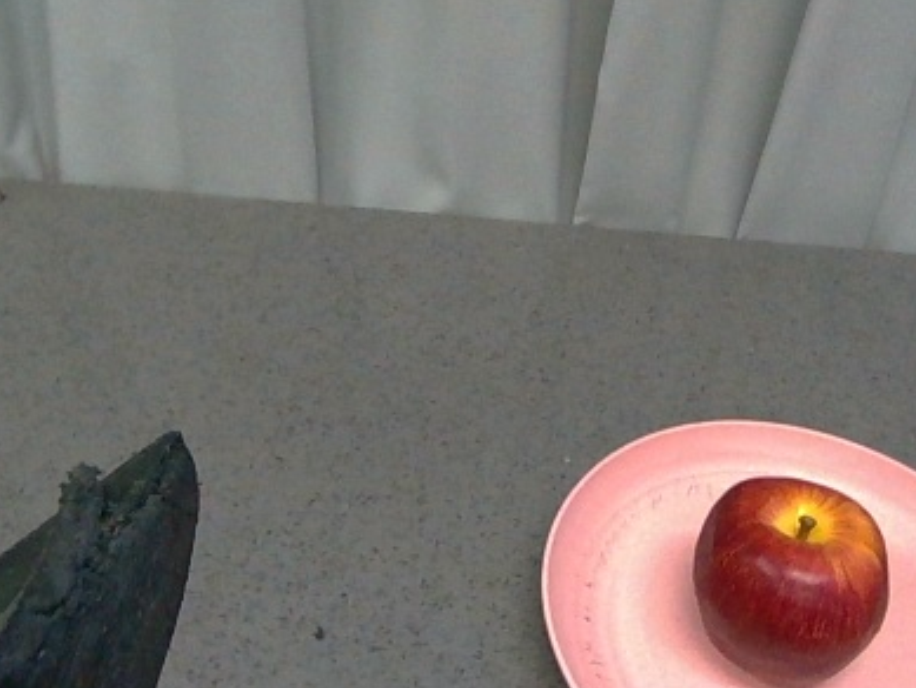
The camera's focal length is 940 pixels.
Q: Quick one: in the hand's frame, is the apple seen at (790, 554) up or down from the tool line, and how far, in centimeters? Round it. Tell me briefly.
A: It's 20 cm down in the gripper's frame.
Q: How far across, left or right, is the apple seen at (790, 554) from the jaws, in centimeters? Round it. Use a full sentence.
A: Taken left-right from the claw, the apple seen at (790, 554) is located 11 cm to the right.
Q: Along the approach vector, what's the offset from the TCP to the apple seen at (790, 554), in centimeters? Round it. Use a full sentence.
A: The forward distance from the fingertips along the gripper's pointing direction to the apple seen at (790, 554) is 19 cm.
